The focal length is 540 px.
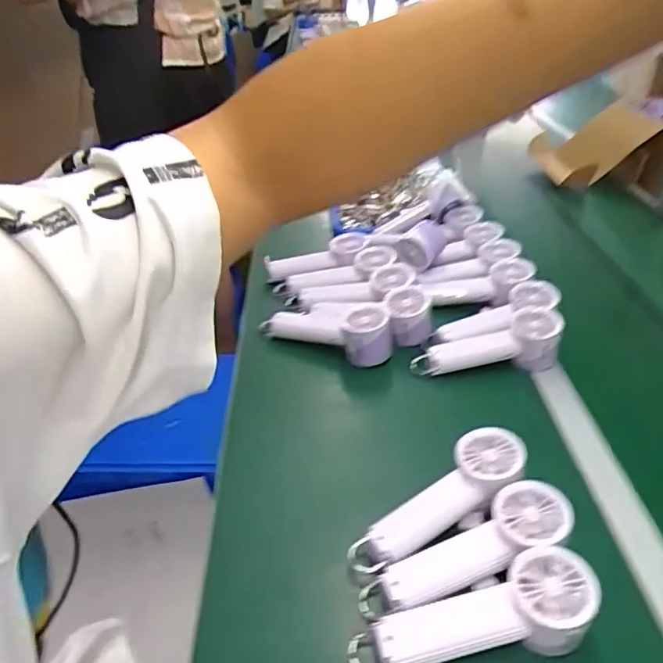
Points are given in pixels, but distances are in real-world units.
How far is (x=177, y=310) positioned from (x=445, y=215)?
2.497 feet

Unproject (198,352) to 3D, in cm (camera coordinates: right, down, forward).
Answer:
(-7.3, 1.1, 29.8)

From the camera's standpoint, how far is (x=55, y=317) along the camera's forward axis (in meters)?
0.24

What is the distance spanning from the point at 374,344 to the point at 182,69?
716 mm

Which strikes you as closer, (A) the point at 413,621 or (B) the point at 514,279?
(A) the point at 413,621

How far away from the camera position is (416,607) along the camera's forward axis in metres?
0.45

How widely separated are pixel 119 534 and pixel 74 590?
0.492 feet

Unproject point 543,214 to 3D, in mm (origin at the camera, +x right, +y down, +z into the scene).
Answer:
(422, -232, 1074)

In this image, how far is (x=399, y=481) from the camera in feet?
2.00

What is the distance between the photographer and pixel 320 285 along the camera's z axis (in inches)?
33.17

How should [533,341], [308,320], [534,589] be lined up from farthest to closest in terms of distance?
1. [308,320]
2. [533,341]
3. [534,589]

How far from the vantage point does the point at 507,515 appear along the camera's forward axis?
486 mm

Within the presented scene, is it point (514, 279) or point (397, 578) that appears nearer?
point (397, 578)

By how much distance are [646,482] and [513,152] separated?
955 millimetres

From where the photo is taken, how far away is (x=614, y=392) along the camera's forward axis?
885 millimetres

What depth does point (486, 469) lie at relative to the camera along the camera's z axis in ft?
1.73

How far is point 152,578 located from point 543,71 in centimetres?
130.6

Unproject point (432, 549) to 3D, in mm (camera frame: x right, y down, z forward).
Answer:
(91, 196, 485)

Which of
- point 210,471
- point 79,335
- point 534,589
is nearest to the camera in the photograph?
point 79,335

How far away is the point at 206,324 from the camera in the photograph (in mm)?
293

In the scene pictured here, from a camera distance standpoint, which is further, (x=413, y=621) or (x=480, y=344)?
(x=480, y=344)

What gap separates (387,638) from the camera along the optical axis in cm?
42.6

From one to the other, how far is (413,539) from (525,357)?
0.32 meters
